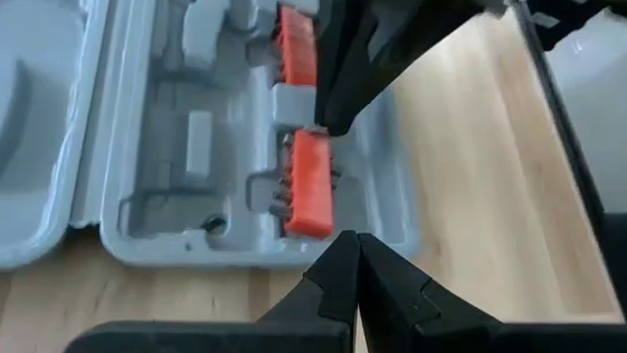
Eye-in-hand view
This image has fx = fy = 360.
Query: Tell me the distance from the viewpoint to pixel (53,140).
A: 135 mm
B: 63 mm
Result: A
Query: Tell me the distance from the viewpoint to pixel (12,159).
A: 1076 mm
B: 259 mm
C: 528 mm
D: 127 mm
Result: D
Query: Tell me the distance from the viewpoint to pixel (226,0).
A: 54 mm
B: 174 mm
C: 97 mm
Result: B
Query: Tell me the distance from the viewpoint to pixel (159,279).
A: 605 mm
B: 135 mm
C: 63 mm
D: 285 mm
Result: B
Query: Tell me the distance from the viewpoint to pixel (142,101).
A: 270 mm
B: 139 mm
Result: B
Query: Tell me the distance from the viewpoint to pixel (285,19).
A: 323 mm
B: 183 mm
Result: B
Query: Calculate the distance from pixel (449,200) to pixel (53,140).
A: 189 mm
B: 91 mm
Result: A
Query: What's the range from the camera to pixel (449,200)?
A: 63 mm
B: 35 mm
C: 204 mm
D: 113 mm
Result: C
